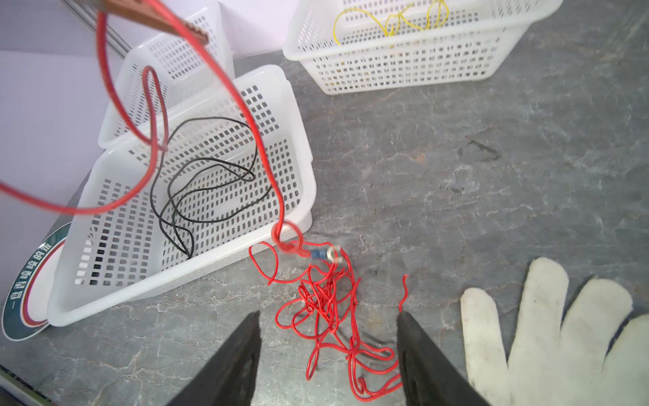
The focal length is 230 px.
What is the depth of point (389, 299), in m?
0.261
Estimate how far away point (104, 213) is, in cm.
34.8
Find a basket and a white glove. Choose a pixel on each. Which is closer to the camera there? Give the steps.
Basket: pixel (460, 51), depth: about 30.2 cm
White glove: pixel (557, 369), depth: about 19.5 cm
Comparison: 19.5 < 30.2
Closer to the camera: white glove
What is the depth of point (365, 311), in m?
0.263
